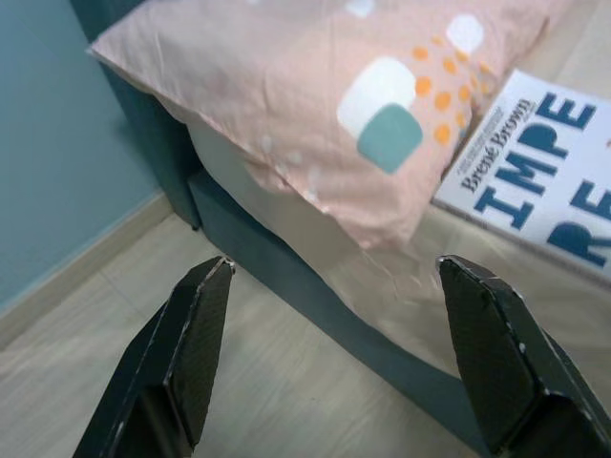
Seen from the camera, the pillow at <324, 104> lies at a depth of 30 cm.
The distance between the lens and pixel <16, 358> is 70 cm.
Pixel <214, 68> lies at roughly 35 cm from the camera.
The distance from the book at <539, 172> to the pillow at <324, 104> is 19 cm.
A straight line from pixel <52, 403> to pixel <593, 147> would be 82 cm long.
